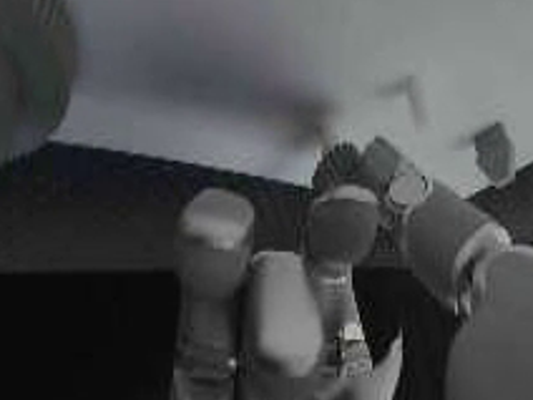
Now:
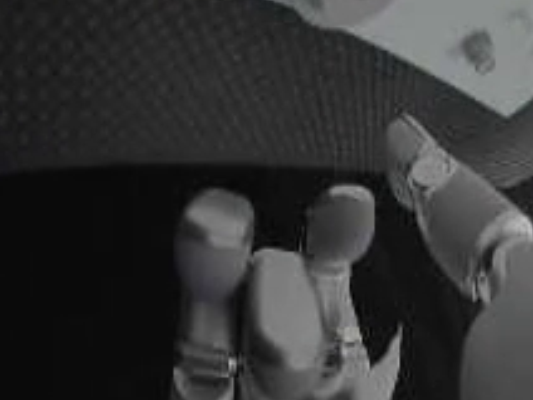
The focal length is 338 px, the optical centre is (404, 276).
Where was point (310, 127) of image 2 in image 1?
[115, 233]
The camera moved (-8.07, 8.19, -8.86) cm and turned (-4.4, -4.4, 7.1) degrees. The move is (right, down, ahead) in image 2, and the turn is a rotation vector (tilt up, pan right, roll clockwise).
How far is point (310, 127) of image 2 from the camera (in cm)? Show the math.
In image 1: (115, 233)
Lens distortion: too large to triangulate
Depth by eye ≈ 24.9 cm
